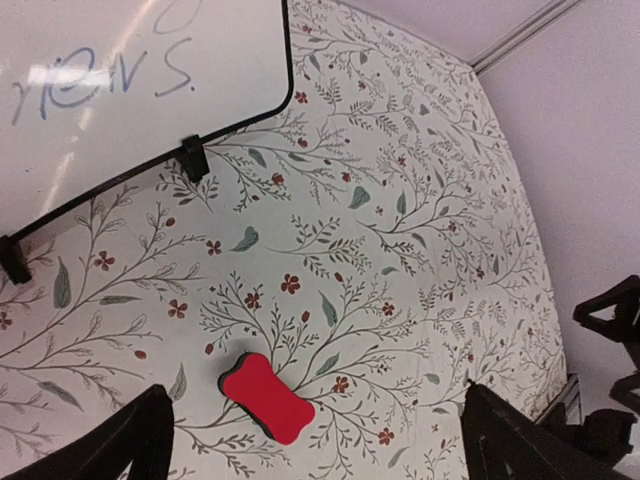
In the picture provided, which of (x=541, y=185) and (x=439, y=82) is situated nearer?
(x=439, y=82)

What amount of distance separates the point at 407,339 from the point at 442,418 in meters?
0.103

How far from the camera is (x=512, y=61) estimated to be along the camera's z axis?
63.0 cm

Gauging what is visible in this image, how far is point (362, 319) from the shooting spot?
299 millimetres

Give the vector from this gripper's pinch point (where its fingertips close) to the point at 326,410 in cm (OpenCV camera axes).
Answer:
(0.7, 9.1, 16.0)

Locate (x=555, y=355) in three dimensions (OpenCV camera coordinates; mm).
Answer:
(433, 218, 488)

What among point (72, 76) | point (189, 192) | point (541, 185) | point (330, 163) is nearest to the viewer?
point (72, 76)

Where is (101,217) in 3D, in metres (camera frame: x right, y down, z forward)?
(-0.155, -0.013, 0.212)

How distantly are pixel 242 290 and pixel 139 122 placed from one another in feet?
0.467

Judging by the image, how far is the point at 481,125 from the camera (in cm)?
56.8

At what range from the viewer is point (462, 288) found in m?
0.387

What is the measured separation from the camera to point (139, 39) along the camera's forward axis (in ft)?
0.560

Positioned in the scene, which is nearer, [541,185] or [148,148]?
[148,148]

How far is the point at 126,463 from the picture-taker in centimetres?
6.4

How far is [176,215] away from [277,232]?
8.4cm

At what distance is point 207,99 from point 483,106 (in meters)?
0.591

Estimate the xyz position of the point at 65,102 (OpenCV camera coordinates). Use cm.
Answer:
(-14.9, -7.9, 15.3)

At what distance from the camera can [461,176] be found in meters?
0.464

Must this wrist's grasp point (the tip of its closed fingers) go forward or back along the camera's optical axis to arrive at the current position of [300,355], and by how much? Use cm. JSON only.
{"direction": "forward", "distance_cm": 16.5}

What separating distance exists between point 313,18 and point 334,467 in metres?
0.526

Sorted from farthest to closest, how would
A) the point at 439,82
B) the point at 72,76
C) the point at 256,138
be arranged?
the point at 439,82, the point at 256,138, the point at 72,76

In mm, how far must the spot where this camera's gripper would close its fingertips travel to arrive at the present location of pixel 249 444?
165

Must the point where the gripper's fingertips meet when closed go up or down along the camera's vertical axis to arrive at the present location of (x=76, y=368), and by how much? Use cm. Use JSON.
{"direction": "down", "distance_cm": 3.5}

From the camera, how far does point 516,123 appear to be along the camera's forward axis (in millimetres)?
639

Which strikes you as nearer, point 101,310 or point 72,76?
point 72,76

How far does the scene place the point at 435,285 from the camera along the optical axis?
36.2 centimetres

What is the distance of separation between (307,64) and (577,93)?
562mm
